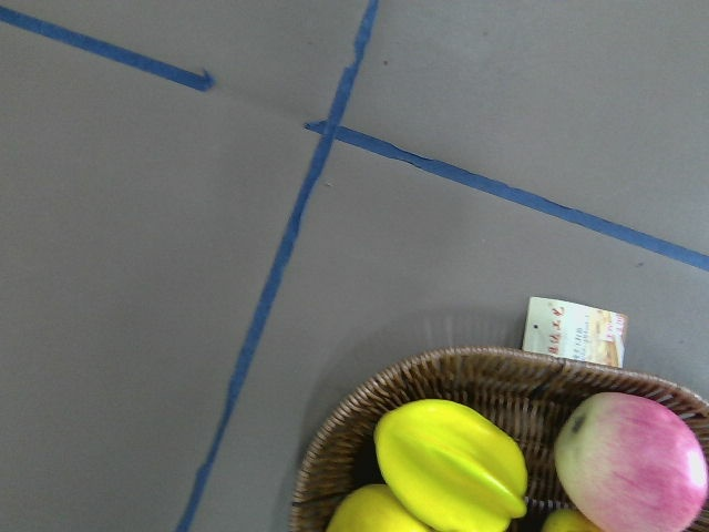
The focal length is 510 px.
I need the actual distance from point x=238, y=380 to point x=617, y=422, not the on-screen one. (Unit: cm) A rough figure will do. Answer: about 24 cm
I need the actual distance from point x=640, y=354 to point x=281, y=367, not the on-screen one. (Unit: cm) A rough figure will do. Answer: about 26 cm
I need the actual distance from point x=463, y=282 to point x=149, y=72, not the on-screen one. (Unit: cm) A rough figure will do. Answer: about 26 cm
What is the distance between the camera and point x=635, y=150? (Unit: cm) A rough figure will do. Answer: about 37 cm
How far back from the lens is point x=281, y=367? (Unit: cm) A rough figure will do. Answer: about 36 cm
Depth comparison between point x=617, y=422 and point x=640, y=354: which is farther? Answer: point x=640, y=354
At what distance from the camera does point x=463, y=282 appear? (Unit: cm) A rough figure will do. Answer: about 36 cm
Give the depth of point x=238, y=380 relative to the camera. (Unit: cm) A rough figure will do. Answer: about 36 cm
